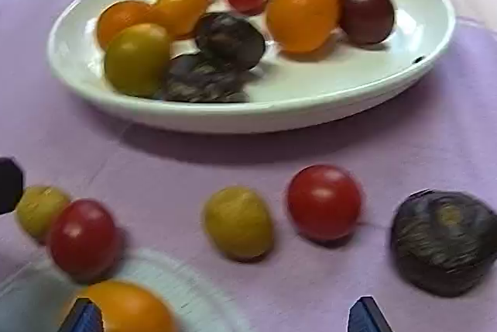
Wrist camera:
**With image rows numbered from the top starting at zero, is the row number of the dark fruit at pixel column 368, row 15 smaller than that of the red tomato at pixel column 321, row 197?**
yes

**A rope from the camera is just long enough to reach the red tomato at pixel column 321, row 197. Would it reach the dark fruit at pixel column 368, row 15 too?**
no

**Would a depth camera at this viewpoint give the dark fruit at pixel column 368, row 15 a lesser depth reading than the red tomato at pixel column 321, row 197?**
no

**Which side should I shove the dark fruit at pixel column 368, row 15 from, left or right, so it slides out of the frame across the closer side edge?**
left

